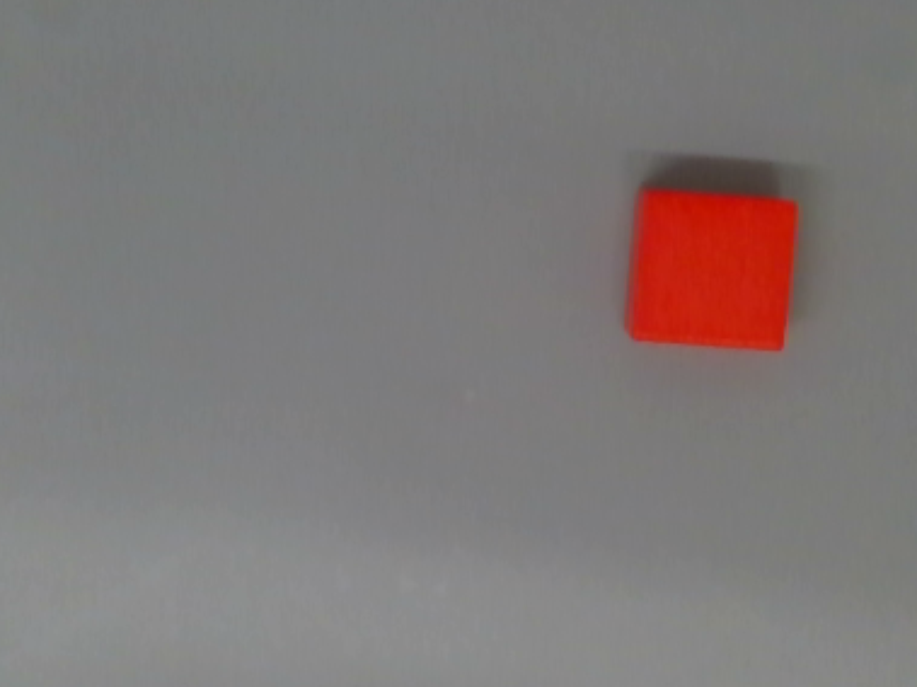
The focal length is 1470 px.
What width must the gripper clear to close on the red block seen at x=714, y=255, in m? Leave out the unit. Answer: 0.044
